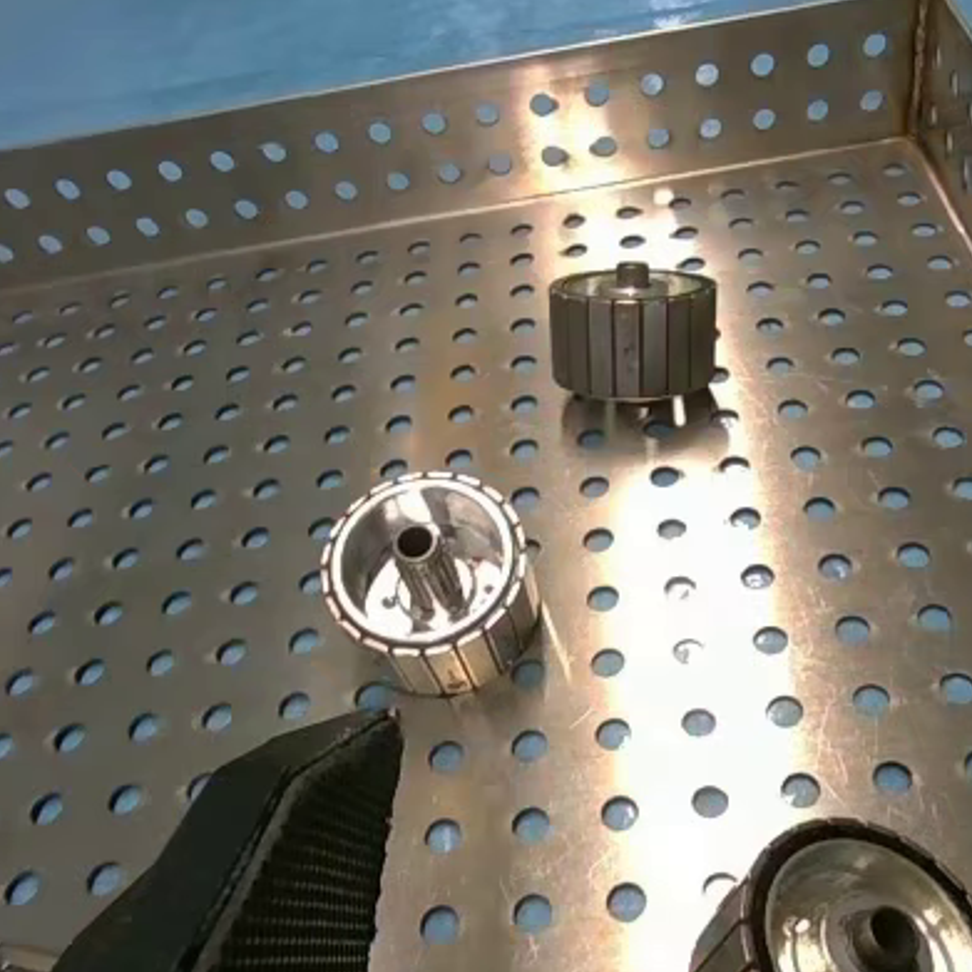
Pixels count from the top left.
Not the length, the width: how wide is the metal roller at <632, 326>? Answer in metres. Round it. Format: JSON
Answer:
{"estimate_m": 0.04}
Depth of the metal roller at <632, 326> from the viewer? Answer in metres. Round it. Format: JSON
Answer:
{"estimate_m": 0.21}
